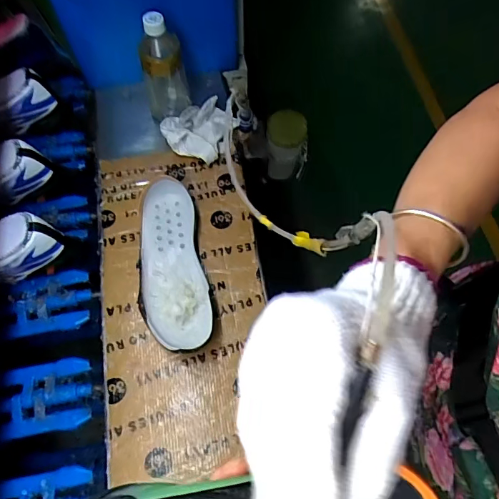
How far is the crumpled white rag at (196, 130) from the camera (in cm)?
71.2
